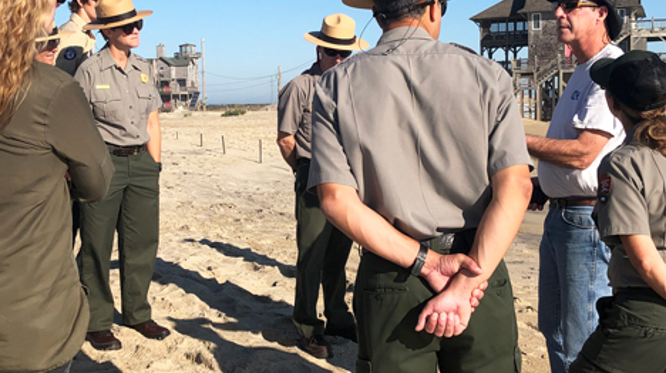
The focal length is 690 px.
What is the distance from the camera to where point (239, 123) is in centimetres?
2952

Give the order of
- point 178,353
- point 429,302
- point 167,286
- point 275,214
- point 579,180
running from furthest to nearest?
point 275,214 > point 167,286 > point 178,353 > point 579,180 > point 429,302

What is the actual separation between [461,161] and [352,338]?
2918mm

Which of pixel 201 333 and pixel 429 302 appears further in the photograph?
pixel 201 333

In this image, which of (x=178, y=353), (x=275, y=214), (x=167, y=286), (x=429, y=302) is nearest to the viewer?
(x=429, y=302)

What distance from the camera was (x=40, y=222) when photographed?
176cm

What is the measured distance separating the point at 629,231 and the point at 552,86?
132ft

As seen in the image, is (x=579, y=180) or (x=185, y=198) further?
(x=185, y=198)

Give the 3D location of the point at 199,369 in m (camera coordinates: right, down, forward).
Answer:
(-0.78, 1.07, 4.00)

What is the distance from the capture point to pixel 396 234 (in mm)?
1866

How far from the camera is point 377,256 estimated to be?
1.93 meters

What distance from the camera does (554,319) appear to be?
3072mm

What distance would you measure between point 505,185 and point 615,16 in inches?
63.3

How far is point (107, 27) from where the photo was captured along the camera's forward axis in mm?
4347

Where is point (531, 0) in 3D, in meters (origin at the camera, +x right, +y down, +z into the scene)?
(11.56, -10.81, 40.19)

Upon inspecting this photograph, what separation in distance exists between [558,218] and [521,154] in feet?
3.87

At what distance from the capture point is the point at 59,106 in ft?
5.58

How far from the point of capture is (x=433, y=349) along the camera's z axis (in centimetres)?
192

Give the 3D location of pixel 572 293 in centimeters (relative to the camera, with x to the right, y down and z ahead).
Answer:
(102, 46, 291)

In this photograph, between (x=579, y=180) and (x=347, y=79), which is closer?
(x=347, y=79)

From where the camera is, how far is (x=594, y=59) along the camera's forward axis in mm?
3024

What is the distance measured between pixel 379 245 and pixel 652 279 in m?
0.86

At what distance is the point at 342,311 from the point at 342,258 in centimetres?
37
